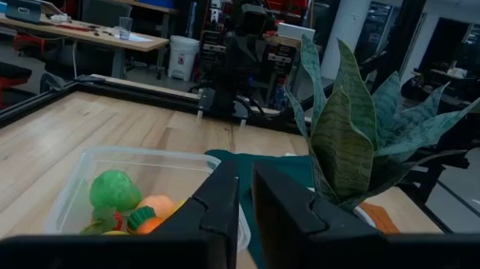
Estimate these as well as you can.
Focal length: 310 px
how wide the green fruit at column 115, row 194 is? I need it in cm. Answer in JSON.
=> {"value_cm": 5.4}
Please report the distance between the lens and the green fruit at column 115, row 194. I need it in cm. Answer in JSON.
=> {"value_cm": 33.7}
